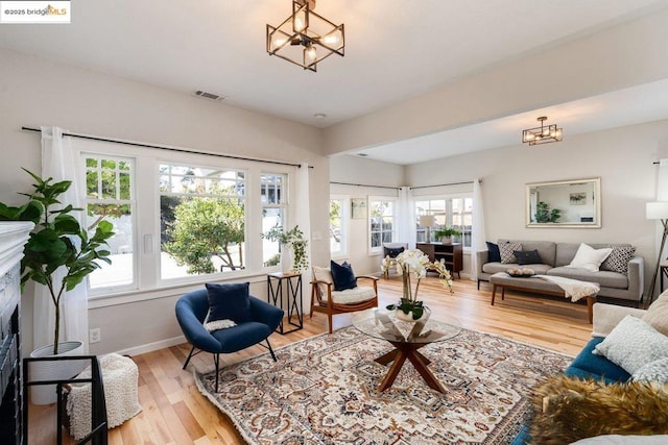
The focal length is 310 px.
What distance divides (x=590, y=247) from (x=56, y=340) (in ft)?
23.1

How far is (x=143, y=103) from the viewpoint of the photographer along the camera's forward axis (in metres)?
3.29

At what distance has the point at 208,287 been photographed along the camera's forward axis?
3.10 m

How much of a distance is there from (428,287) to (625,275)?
300cm

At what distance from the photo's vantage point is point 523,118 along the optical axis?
4.45 m

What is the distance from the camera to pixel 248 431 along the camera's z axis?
204cm

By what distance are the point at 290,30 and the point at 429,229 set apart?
21.1ft

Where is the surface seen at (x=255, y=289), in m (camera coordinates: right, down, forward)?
(-1.07, 0.90, 4.21)

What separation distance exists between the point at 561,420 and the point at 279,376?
2238mm

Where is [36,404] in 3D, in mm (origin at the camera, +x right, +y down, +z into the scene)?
(-2353, 1443, 2455)

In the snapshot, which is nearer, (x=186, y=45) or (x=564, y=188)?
(x=186, y=45)

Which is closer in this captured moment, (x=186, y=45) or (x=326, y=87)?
(x=186, y=45)

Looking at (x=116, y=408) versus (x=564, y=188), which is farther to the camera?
(x=564, y=188)

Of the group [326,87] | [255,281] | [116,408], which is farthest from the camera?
[255,281]

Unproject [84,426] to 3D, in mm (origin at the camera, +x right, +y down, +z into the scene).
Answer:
(-1641, 1343, 2041)

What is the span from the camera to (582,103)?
12.9 ft

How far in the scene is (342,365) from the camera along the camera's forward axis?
2943 millimetres

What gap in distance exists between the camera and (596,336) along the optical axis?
2.62 meters

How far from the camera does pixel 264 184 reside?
173 inches

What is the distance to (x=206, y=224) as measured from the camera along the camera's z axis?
3.91m

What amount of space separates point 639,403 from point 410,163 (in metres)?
7.49

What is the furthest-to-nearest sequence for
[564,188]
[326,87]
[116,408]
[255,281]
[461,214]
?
[461,214]
[564,188]
[255,281]
[326,87]
[116,408]

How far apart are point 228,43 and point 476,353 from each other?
145 inches
